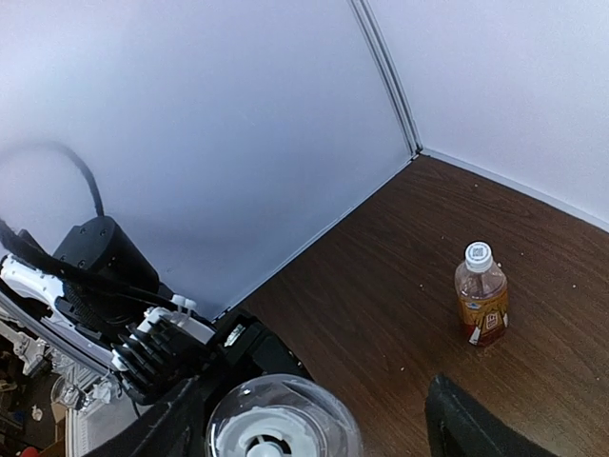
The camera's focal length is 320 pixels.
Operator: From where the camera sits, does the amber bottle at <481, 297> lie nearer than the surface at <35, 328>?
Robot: yes
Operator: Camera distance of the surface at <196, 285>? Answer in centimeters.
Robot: I'd estimate 68.6 centimeters.
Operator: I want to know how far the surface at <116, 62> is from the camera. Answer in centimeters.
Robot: The depth is 44.5 centimeters.
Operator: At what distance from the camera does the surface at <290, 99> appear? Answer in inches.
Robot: 25.0 inches, roughly.
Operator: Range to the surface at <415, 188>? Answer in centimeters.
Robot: Roughly 71.2 centimeters from the viewpoint.
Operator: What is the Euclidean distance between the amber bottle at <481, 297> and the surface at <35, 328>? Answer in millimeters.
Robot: My estimate is 851 millimeters.
